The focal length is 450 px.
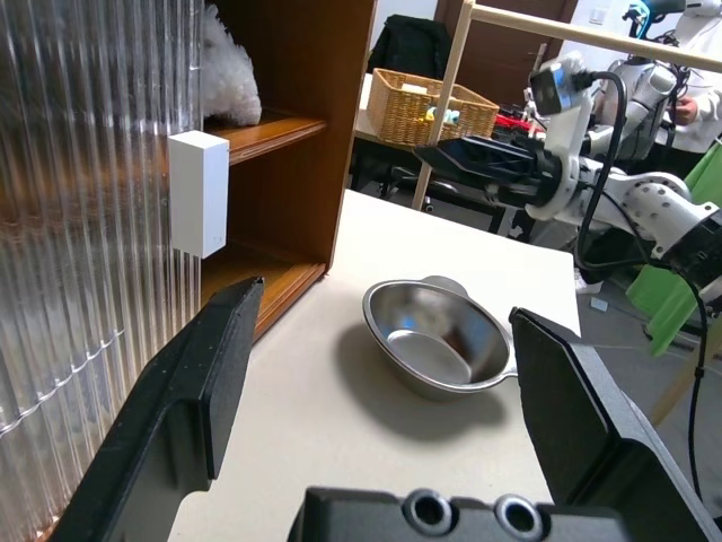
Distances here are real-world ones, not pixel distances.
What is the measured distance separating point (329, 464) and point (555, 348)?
9.55 inches

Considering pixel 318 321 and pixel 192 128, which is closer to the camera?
pixel 192 128

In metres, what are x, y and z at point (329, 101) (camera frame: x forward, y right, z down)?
(0.389, -0.027, -0.151)

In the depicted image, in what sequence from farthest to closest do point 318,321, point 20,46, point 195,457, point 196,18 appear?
point 318,321 > point 196,18 > point 20,46 > point 195,457

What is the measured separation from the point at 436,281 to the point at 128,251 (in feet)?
1.055

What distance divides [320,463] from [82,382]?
0.522 feet

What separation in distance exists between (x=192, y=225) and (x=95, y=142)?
0.059m

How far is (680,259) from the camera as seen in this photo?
14.63 inches

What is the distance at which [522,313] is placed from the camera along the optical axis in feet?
0.354

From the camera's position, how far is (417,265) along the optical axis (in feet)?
1.868

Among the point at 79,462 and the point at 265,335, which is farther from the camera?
the point at 265,335

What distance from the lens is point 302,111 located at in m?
0.399

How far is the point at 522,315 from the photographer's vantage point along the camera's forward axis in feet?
0.350

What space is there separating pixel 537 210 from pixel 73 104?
357mm

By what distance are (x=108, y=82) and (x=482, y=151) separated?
0.278m

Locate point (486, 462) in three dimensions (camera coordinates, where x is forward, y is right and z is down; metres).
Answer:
(0.320, 0.091, 0.138)

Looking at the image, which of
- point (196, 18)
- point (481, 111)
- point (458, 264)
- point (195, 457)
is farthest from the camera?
point (481, 111)

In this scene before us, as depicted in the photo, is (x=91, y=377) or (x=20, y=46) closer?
(x=20, y=46)

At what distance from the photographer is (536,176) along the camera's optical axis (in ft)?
1.212

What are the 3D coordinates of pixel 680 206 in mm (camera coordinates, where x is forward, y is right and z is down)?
(368, 269, -56)

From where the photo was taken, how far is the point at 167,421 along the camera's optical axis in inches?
2.60

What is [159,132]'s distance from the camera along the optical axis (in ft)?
0.622

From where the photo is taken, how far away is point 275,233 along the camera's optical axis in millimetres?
477
